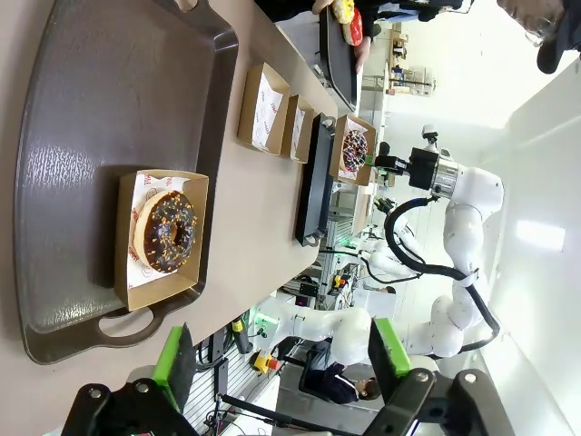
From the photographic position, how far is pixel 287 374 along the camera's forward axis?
13.179ft

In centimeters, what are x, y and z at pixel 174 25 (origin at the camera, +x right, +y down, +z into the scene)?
(-13.7, -23.3, 32.6)

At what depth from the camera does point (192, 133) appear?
0.41m

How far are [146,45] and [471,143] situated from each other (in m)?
4.80

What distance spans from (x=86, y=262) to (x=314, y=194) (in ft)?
2.59

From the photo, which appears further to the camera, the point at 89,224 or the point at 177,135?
the point at 177,135

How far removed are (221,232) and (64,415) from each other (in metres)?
0.37

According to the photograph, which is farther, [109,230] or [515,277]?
[515,277]

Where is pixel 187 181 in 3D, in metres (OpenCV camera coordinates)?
(-0.126, -0.051, 0.391)

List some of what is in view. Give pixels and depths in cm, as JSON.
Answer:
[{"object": "brown tray", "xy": [83, 101], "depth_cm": 24.2}, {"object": "chocolate-glazed donut", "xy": [165, 232], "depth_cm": 33.6}, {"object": "dark sprinkled donut", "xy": [353, 148], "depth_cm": 70.2}]

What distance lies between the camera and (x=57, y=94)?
214 millimetres

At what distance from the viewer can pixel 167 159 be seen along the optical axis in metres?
0.37

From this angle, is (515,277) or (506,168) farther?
(506,168)

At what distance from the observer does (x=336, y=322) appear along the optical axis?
108.8 centimetres

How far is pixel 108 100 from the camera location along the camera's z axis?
0.886ft

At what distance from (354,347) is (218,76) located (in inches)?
34.64

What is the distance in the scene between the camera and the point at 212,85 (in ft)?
1.38

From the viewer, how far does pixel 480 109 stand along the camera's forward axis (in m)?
3.82
